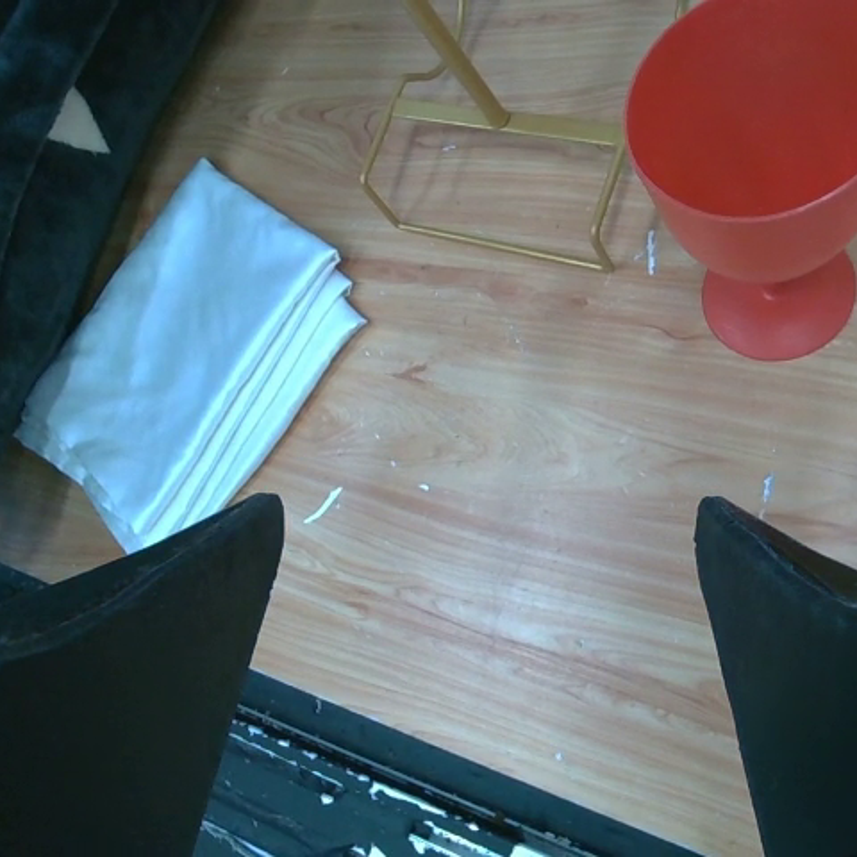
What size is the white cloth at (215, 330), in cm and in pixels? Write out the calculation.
True size ≈ 23.6 cm
Endpoints: (91, 501), (294, 223)
Size in pixels = √((294 - 91)² + (501 - 223)²) = 344 px
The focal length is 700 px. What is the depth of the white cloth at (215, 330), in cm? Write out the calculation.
Distance from the camera = focal length · true size / size in pixels = 700 · 23.6 / 344 = 48.0 cm
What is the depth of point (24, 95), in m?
0.407
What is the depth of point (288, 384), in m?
0.446
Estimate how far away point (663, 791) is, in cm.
33.7
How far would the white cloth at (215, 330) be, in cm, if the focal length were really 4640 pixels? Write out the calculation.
Distance from the camera = focal length · true size / size in pixels = 4640 · 23.6 / 344 = 318.3 cm
